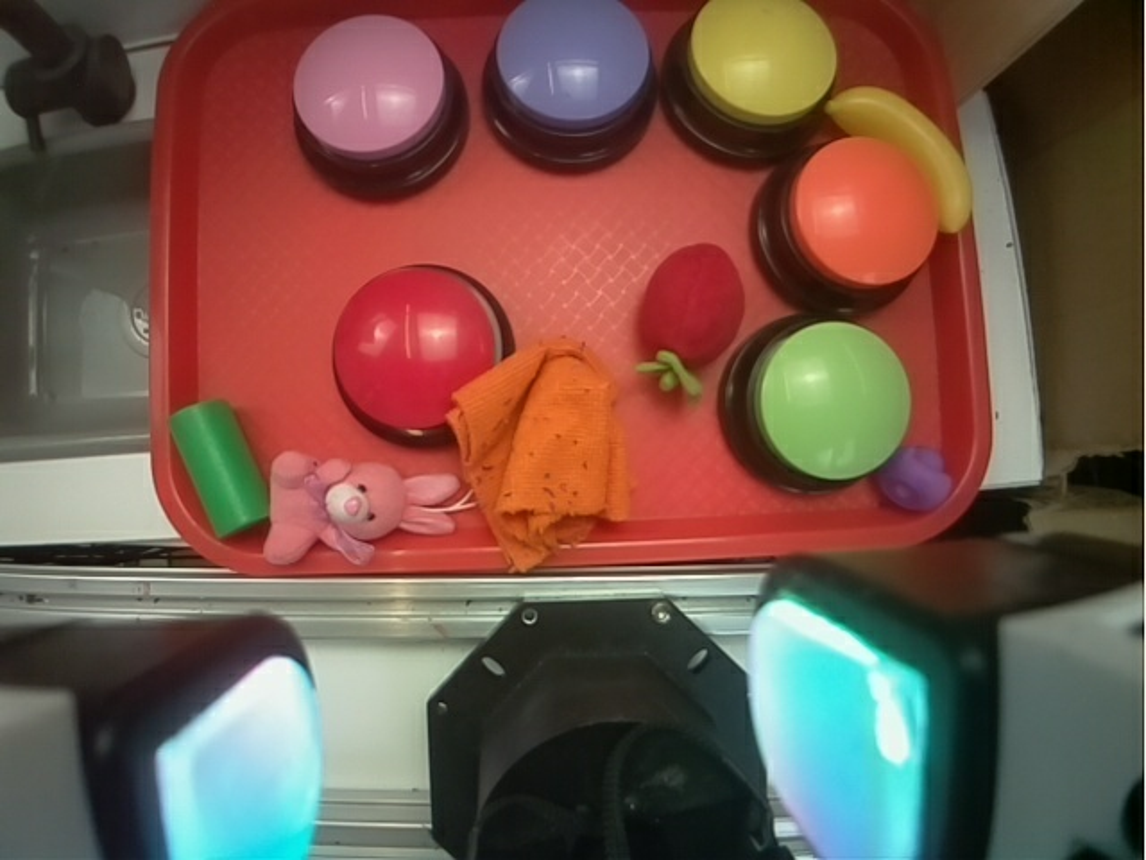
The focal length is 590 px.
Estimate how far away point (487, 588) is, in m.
0.27
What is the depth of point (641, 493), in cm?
28.6
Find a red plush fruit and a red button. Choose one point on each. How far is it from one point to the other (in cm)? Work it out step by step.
Red plush fruit: pixel (692, 305), depth ≈ 24.7 cm
Red button: pixel (416, 346), depth ≈ 25.2 cm
Difference in the image plane ≈ 11.8 cm
Depth difference = 25.2 - 24.7 = 0.5 cm
Straight-line distance = sqrt(difference in the image plane^2 + depth difference^2) = sqrt(11.8^2 + 0.5^2) = 11.8 cm
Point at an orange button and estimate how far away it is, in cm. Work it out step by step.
Position in the image: (867, 214)
Edges: (818, 153), (909, 275)
Apparent size = sqrt((909 - 818)^2 + (275 - 153)^2) = 152 px
Actual size ≈ 6.9 cm
Depth = focal length * actual size / apparent size = 590 * 6.9 / 152 = 26.8 cm
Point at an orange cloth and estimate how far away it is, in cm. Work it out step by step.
Position in the image: (545, 448)
Edges: (507, 359), (585, 536)
Apparent size = sqrt((585 - 507)^2 + (536 - 359)^2) = 193 px
Actual size ≈ 8.6 cm
Depth = focal length * actual size / apparent size = 590 * 8.6 / 193 = 26.3 cm
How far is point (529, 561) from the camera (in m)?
0.26
